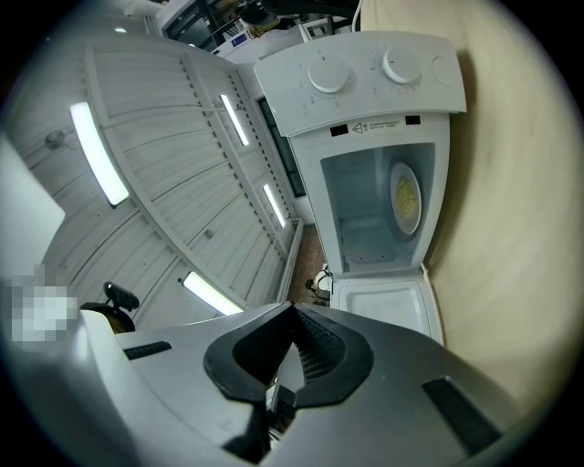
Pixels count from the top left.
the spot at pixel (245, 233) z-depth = 2608 mm
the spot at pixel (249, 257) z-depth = 2598 mm
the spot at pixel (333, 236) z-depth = 259 mm
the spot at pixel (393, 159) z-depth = 273 mm
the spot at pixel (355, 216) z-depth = 489 mm
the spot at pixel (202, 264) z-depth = 1518 mm
